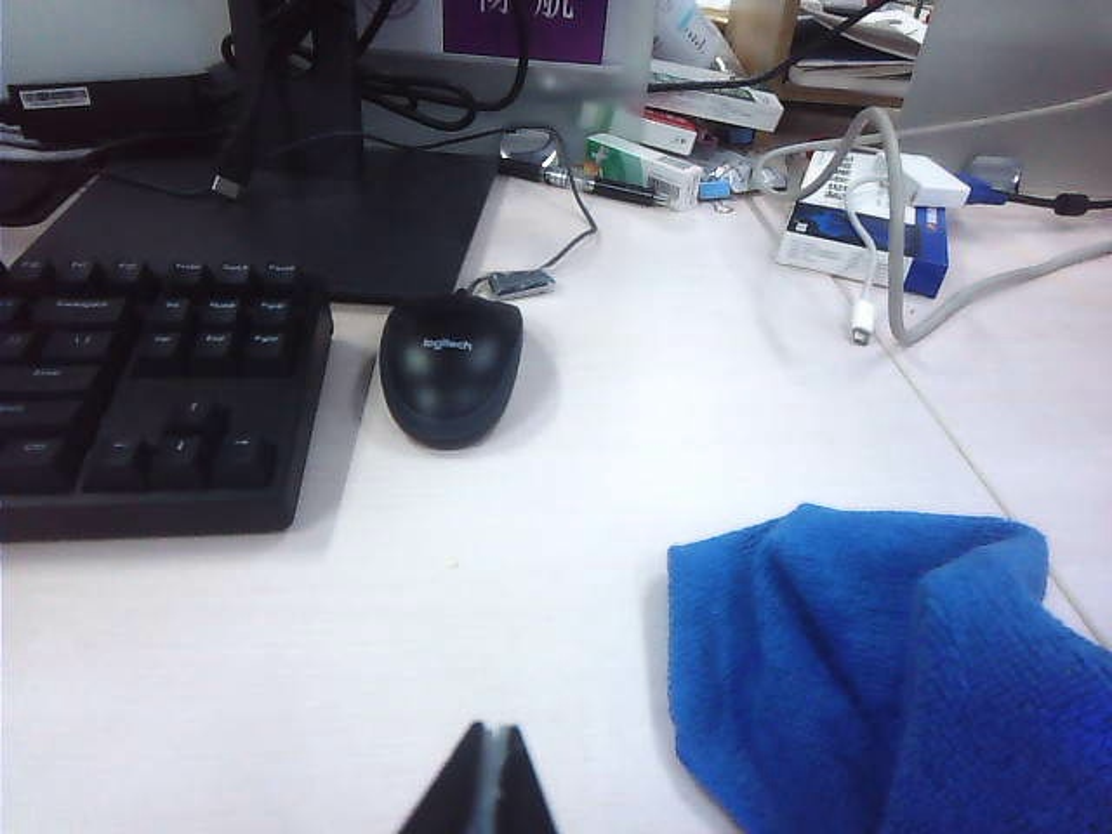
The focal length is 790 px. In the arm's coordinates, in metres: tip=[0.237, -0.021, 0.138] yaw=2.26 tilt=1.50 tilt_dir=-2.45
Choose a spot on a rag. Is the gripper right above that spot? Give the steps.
Rag: at (888, 669)
Spot straight below the gripper: below the image
Offset right in the image ≈ 0.102 m
Offset up in the image ≈ 0.089 m
Image right, in the arm's axes = (cos(yaw), sin(yaw)) = (cos(2.26), sin(2.26)) = (-0.636, 0.772)
Image up, in the arm's axes = (-sin(yaw), cos(yaw)) = (-0.772, -0.636)
Move = offset right * image right + offset up * image up = 0.102 * (-0.636, 0.772) + 0.089 * (-0.772, -0.636) = (-0.134, 0.022) m
Goal = tip + move = (0.237, -0.021) + (-0.134, 0.022) = (0.103, 0.001) m
Distance to move = sqrt((-0.134)^2 + 0.022^2) = 0.136 m
Lined up (within 0.02 m)? 0.136 >= 0.02, so no
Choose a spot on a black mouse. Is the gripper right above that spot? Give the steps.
Black mouse: at (452, 365)
Spot straight below the gripper: below the image
Offset right in the image ≈ -0.038 m
Offset up in the image ≈ 0.222 m
Image right, in the arm's axes = (cos(yaw), sin(yaw)) = (cos(2.26), sin(2.26)) = (-0.636, 0.772)
Image up, in the arm's axes = (-sin(yaw), cos(yaw)) = (-0.772, -0.636)
Move = offset right * image right + offset up * image up = -0.038 * (-0.636, 0.772) + 0.222 * (-0.772, -0.636) = (-0.147, -0.171) m
Goal = tip + move = (0.237, -0.021) + (-0.147, -0.171) = (0.090, -0.192) m
Distance to move = sqrt((-0.147)^2 + (-0.171)^2) = 0.225 m
Lined up (within 0.02 m)? 0.225 >= 0.02, so no
